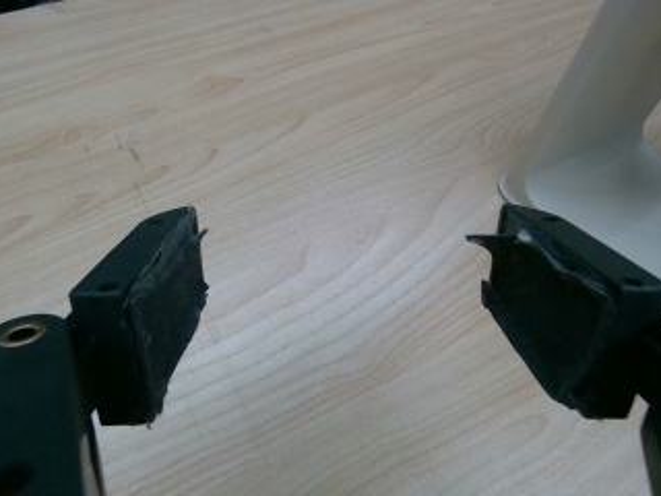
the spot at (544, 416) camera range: 19.7cm.
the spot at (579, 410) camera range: 8.3cm.
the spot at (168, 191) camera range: 26.0cm.
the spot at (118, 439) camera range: 18.3cm.
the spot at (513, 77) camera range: 34.2cm.
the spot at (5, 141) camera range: 27.8cm.
